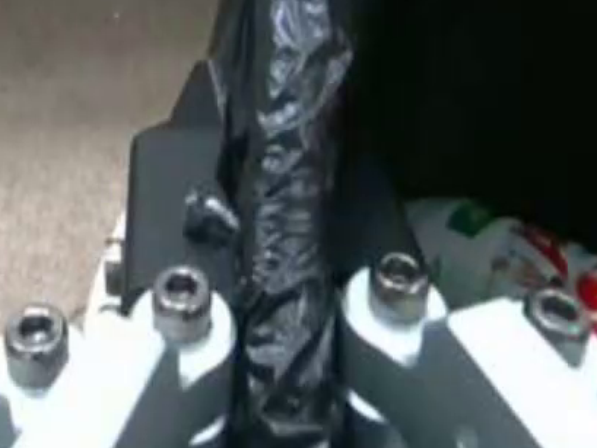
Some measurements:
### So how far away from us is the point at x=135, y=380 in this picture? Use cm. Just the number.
8.1

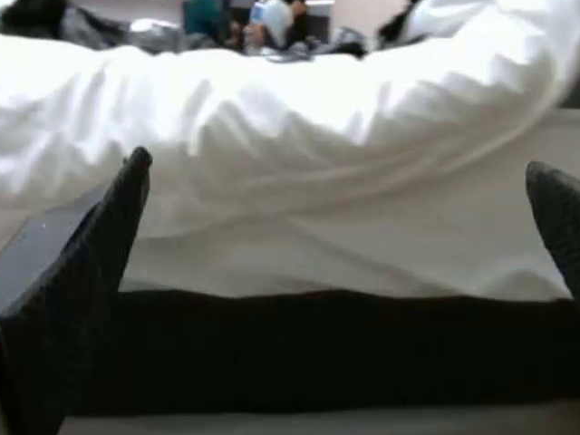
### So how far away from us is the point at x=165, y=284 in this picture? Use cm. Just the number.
53.9

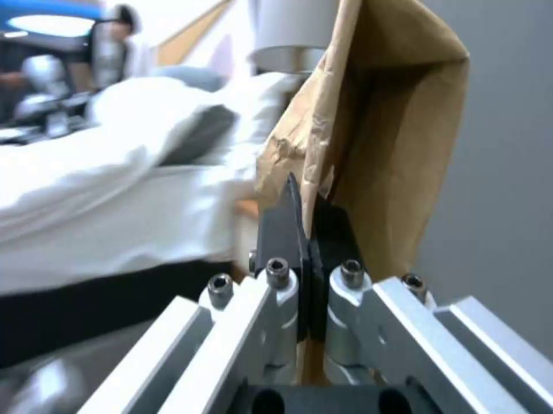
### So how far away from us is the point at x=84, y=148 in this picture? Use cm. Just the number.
66.4

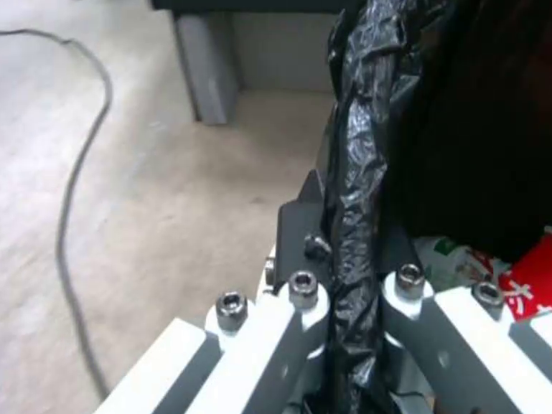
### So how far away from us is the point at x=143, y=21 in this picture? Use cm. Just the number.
105.7

